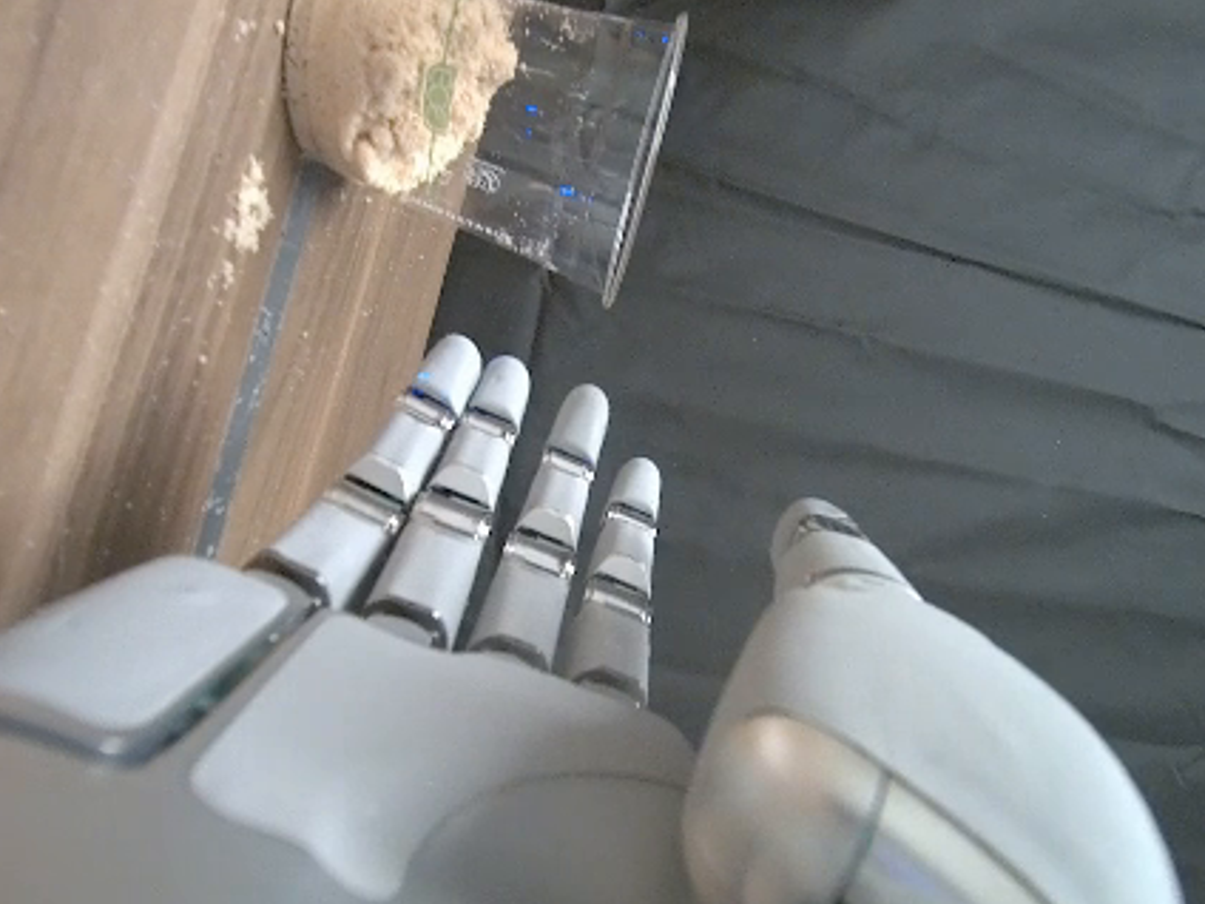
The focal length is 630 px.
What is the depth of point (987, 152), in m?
0.575
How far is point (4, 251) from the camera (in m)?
0.123
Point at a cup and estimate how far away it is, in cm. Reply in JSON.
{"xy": [478, 98], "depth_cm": 21.1}
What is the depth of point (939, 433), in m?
0.565
